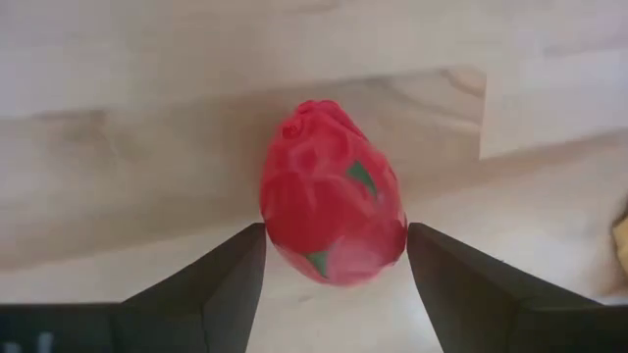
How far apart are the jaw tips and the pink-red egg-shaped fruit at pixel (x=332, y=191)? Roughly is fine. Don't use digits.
Two centimetres.
